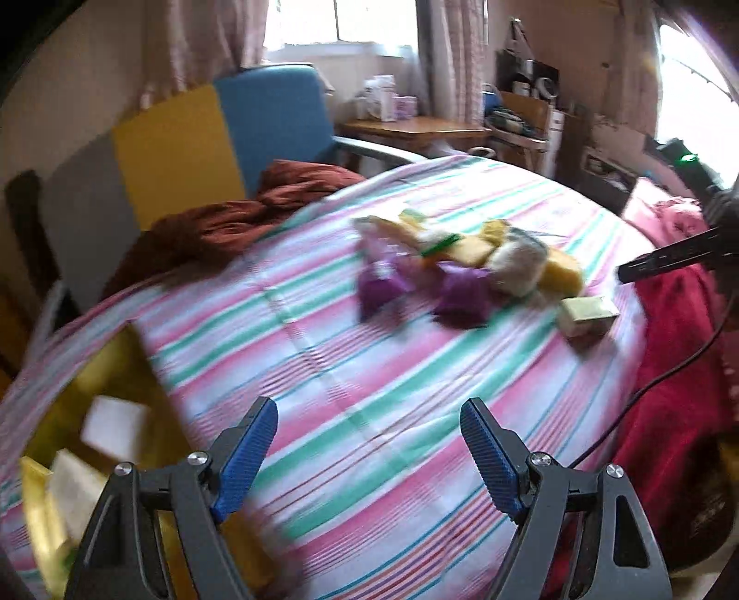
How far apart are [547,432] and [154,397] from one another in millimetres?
369

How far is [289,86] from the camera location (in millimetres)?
719

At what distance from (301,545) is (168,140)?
1025mm

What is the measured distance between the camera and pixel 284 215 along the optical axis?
1.379ft

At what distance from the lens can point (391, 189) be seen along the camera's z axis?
1.668 feet

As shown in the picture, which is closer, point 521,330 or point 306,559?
point 306,559

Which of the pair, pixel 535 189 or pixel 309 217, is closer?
pixel 309 217

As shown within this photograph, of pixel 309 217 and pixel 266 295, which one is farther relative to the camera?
pixel 309 217

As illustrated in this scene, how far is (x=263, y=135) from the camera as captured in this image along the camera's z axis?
0.76 metres

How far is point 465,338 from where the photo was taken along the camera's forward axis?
0.26m

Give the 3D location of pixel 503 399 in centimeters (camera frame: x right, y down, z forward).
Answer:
(11.3, 6.4, 21.1)

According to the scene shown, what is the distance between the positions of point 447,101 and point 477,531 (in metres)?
1.71

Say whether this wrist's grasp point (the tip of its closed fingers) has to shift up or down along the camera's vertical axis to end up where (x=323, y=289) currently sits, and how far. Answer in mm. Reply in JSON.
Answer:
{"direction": "up", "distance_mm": 72}

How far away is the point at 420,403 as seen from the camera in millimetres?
217

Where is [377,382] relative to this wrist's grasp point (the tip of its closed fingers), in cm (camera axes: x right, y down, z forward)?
(0.8, 1.5, 10.2)

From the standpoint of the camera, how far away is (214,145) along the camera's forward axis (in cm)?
68.1

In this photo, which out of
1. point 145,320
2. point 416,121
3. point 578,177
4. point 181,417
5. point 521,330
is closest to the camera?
point 181,417

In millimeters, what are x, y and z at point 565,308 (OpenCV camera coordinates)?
(206, -15, 246)

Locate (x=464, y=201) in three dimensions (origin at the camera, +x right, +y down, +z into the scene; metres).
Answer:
(0.177, -0.222, 0.465)

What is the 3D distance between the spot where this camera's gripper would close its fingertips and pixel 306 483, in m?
0.10

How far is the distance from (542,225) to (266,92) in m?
0.94

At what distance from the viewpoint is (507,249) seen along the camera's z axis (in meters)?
0.28

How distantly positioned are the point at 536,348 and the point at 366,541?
22.5cm

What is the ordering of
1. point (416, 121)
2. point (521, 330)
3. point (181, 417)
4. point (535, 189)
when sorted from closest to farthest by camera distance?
point (181, 417), point (521, 330), point (535, 189), point (416, 121)

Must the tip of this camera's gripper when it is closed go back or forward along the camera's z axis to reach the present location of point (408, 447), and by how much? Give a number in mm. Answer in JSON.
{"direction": "forward", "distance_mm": 62}

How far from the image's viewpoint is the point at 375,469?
18.3cm

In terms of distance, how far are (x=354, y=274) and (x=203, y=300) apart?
19.8cm
